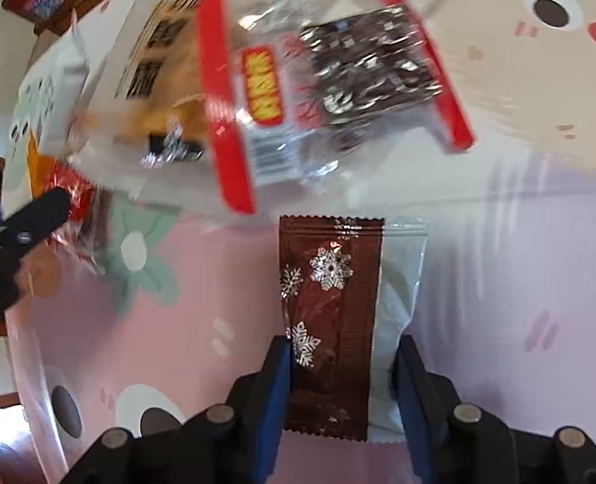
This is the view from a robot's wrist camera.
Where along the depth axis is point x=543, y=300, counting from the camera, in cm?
9.6cm
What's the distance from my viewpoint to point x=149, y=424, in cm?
15.5cm
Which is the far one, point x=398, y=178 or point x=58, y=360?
Point x=58, y=360
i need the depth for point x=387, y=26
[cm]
9.8cm
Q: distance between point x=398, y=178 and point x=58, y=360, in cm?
23.1cm
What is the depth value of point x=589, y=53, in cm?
9.1cm
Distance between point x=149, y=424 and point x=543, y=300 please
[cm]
18.3cm
